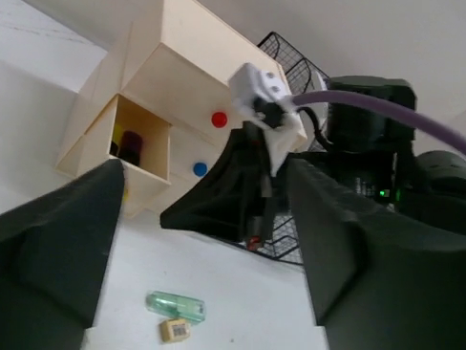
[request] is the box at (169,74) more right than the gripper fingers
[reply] No
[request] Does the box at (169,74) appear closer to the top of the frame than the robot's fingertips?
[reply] Yes
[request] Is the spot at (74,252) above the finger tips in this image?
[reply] No
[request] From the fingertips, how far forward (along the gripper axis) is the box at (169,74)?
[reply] 8.3 inches
